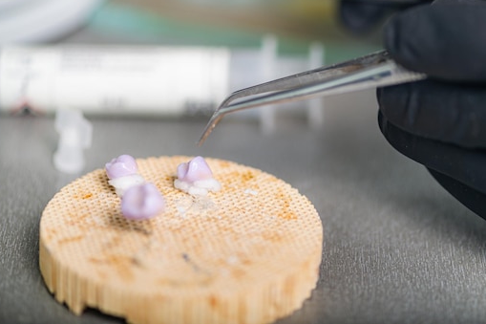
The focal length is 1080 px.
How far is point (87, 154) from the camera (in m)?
0.318
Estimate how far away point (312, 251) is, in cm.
24.4
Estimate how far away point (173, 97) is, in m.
0.335
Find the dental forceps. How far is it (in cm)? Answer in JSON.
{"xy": [318, 84], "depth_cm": 25.1}
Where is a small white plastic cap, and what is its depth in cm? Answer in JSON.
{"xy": [72, 140], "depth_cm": 30.8}
